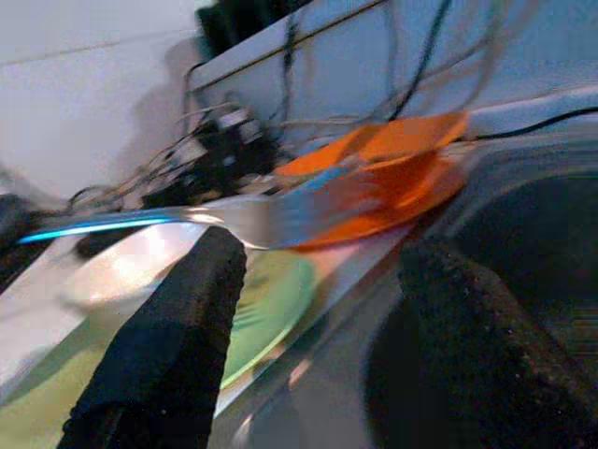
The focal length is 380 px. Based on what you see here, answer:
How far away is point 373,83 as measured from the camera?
0.516 m

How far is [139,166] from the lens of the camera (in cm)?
78.1

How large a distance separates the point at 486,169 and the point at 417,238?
0.444ft

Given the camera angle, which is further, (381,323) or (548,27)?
(548,27)

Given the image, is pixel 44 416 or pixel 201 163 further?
pixel 201 163

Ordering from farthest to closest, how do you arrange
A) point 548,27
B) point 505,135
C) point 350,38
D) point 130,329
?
point 350,38 → point 505,135 → point 548,27 → point 130,329

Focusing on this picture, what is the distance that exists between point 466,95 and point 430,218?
21.6 centimetres

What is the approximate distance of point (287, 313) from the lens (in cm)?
24.5

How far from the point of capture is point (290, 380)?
8.08 inches

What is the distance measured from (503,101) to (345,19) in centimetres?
23.2

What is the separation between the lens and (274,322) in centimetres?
24.5

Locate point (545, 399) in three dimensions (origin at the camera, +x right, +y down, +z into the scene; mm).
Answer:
(37, 27, 56)

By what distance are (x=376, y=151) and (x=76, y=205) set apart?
570mm

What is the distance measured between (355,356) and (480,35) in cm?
37.8

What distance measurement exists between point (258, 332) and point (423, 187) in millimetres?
207

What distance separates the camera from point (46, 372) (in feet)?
0.934

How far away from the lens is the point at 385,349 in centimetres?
22.4

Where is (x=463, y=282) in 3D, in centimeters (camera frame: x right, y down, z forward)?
(3.4, 1.3, 7.6)

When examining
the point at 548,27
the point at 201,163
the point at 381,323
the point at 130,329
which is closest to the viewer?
the point at 130,329

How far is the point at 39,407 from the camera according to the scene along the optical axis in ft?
0.819

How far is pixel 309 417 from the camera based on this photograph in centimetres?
18.0

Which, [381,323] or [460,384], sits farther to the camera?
[381,323]

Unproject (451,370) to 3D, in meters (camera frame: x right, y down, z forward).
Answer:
(0.032, 0.031, 0.077)
